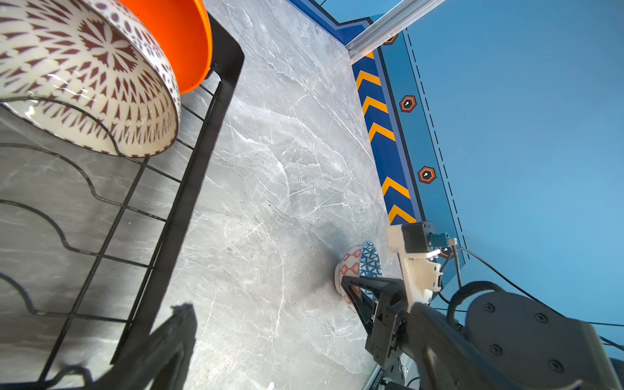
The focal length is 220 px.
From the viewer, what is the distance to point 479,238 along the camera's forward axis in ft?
1.84

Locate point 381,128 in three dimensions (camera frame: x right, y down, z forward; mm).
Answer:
(214, -193, 683)

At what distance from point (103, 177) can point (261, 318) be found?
0.21m

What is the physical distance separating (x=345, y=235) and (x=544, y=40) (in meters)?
0.55

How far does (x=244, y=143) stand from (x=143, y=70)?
0.462 ft

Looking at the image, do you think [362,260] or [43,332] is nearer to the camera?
[43,332]

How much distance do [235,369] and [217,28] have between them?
0.33 metres

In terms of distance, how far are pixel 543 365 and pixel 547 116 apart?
0.54 meters

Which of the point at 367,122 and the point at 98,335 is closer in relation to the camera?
the point at 98,335

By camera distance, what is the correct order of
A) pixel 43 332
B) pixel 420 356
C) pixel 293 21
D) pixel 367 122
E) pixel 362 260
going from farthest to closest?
1. pixel 367 122
2. pixel 293 21
3. pixel 362 260
4. pixel 43 332
5. pixel 420 356

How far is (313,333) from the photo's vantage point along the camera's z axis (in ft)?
1.06

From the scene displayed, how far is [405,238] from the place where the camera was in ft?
0.83

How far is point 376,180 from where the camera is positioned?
24.05 inches

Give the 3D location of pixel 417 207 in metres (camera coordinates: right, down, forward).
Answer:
(0.302, 0.032, 0.643)

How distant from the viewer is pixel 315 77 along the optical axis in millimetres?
474

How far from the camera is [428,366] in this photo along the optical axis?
86 millimetres

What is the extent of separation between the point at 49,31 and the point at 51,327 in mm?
184

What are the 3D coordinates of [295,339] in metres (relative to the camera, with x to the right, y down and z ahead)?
(-0.023, 0.181, 0.296)

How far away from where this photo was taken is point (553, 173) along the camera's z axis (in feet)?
1.56

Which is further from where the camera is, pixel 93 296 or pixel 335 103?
pixel 335 103

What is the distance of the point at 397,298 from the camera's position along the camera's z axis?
0.26 m

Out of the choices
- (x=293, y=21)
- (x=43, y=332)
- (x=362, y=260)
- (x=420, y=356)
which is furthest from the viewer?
(x=293, y=21)

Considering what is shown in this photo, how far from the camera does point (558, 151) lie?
468 mm
